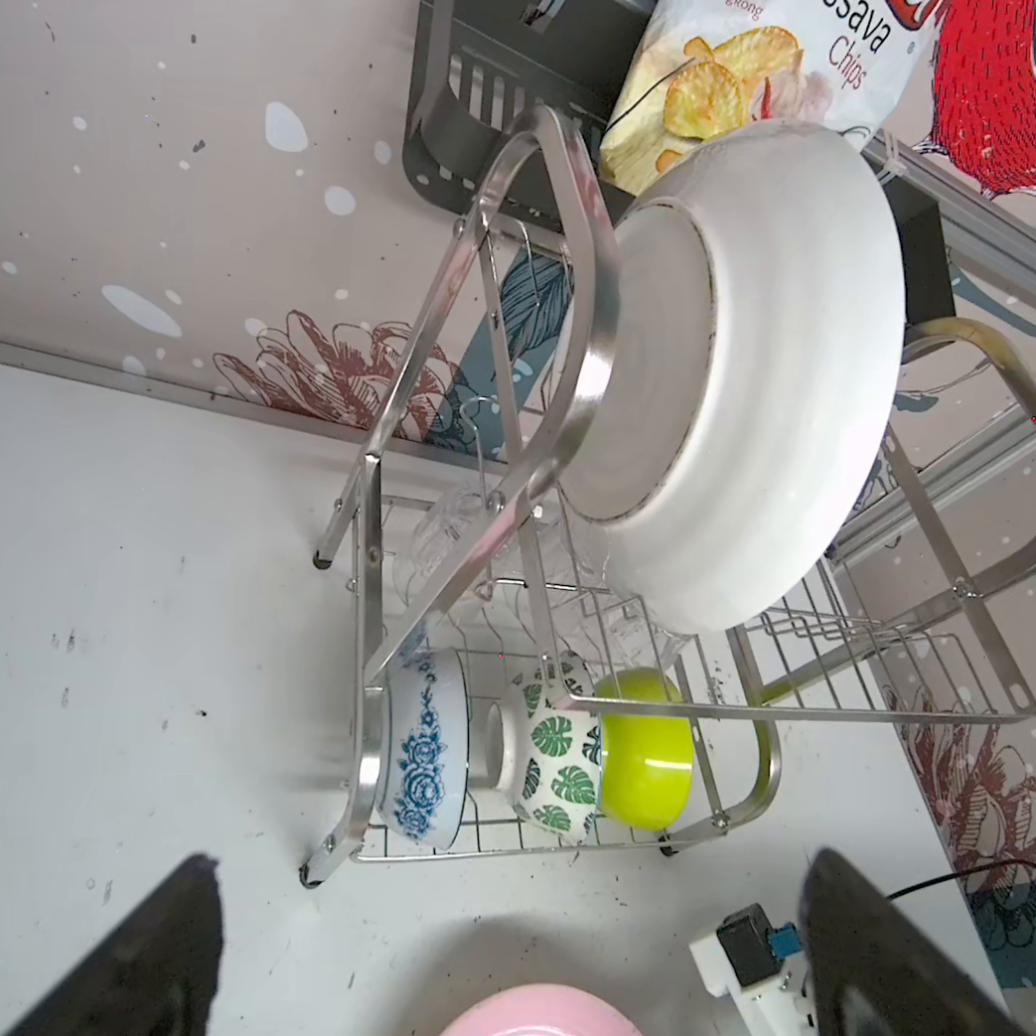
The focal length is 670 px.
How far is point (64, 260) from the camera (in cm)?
52.9
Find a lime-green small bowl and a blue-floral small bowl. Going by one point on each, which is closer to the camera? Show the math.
Lime-green small bowl: pixel (647, 742), depth: about 46.7 cm
Blue-floral small bowl: pixel (428, 733), depth: about 38.8 cm
Comparison: 38.8 < 46.7
Closer to the camera: blue-floral small bowl
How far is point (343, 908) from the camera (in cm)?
45.2
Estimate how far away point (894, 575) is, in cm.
93.5
